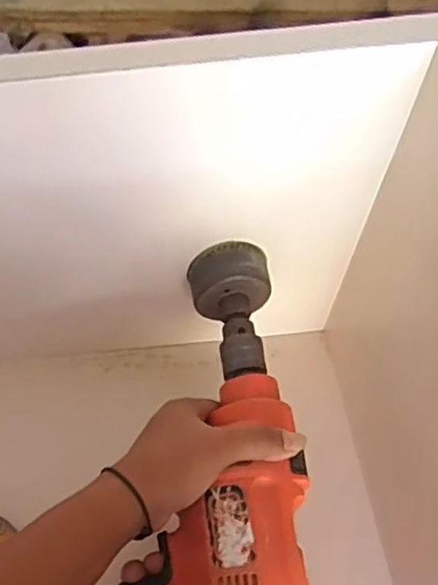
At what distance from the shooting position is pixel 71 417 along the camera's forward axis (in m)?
0.552

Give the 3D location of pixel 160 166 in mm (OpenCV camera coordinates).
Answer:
(-50, -93, 517)

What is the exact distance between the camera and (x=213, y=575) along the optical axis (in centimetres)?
36.6

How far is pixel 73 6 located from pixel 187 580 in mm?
933

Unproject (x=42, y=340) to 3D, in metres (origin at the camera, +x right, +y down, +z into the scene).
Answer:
(-0.165, 0.045, 0.561)

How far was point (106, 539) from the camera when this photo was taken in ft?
1.120

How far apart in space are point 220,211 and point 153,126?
0.086 metres

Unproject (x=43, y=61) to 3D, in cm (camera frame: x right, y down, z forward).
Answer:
(-10.4, -12.7, 38.1)

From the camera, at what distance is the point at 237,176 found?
52.4 cm

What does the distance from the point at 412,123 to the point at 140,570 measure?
0.334m

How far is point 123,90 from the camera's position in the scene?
480mm

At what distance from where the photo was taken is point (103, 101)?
1.584ft

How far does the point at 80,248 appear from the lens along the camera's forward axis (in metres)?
0.539

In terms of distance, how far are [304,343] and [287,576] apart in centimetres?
28.0

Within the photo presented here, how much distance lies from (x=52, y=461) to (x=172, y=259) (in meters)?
0.211

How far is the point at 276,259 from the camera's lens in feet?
1.869

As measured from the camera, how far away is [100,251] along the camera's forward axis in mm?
542
